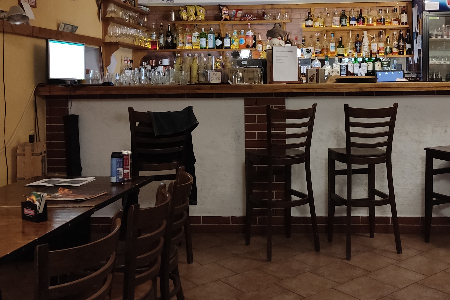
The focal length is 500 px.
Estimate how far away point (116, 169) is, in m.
2.701
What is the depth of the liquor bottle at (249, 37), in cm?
607.4
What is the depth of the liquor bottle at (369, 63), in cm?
586.7
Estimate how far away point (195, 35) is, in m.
6.050
